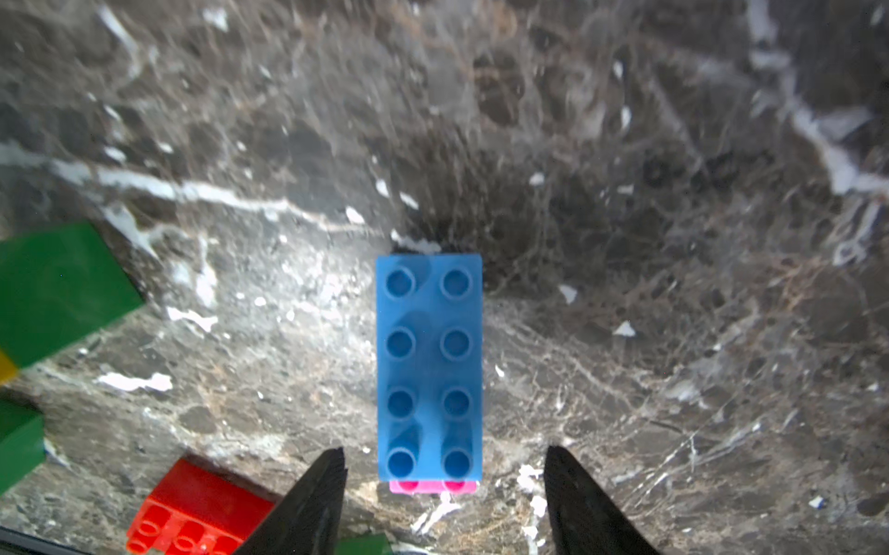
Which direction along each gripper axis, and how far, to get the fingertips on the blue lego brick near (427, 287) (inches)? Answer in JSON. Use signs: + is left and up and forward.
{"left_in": 0.2, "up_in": 1.9, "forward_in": 0.7}
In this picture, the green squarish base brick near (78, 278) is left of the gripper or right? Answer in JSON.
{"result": "left"}
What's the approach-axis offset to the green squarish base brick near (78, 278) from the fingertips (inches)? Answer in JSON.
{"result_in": 1.1}
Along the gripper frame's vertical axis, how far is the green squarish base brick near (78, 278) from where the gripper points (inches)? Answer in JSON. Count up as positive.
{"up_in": 1.8}
